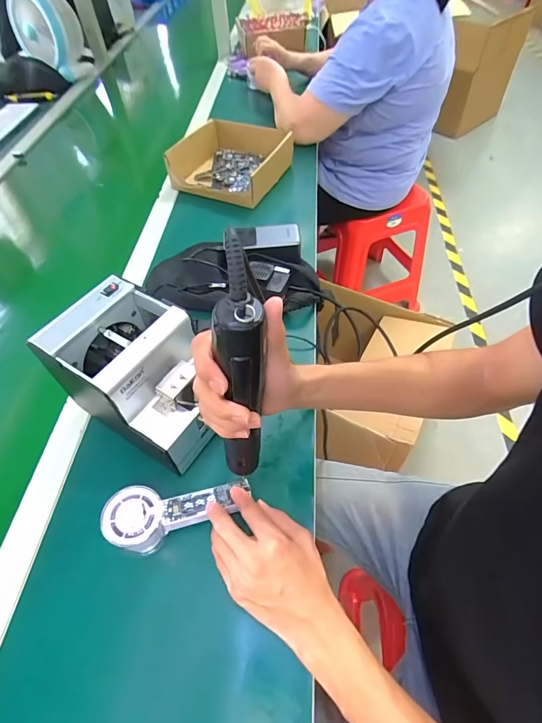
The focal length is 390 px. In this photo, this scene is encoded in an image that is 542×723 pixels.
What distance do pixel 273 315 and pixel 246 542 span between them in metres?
0.216

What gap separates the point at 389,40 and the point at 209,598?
1.090 metres

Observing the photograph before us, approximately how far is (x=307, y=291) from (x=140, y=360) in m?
0.337

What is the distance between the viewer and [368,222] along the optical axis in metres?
1.259

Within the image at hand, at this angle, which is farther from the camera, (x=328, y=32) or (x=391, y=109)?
(x=328, y=32)

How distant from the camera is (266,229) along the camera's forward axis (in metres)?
0.674

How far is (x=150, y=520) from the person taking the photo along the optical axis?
0.388m

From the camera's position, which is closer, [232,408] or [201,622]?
[232,408]

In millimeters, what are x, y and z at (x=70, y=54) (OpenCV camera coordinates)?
(-733, -1121, 1416)

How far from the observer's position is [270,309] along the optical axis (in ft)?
0.870

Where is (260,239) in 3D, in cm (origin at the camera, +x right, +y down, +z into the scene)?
(-1.7, -21.0, 66.5)

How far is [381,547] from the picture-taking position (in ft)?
1.891

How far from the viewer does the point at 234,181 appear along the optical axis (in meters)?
0.861

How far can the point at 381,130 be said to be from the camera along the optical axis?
101.4 cm

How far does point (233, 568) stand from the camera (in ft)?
1.174

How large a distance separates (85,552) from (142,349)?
0.224m

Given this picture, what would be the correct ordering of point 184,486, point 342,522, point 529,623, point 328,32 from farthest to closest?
point 328,32
point 342,522
point 184,486
point 529,623

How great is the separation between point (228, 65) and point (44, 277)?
1.125 metres

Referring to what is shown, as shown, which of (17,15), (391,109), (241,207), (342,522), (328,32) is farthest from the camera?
(328,32)

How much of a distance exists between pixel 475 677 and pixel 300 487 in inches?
8.88

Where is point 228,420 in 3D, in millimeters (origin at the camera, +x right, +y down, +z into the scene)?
(-32, 44, 294)

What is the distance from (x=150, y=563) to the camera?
404mm

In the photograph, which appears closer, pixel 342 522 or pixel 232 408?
pixel 232 408
